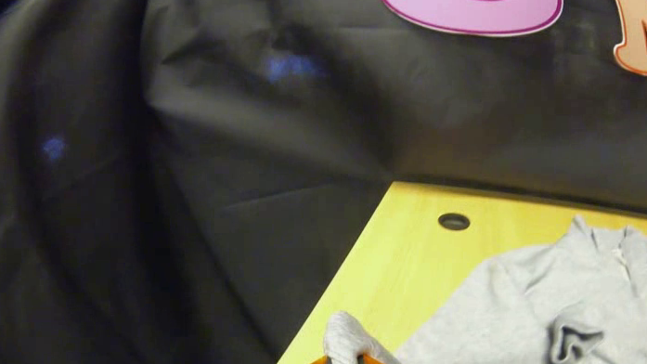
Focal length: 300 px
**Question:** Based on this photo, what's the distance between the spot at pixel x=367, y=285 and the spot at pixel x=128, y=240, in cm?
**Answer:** Close to 40 cm.

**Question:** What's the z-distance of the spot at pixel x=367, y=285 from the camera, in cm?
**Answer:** About 35 cm.

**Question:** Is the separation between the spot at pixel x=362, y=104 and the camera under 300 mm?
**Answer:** nope

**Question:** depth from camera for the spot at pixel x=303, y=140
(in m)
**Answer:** The spot at pixel x=303, y=140 sits about 0.53 m away.

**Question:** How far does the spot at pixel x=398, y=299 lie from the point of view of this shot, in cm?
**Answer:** It's roughly 31 cm from the lens.

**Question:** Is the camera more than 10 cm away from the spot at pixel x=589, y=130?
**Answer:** yep

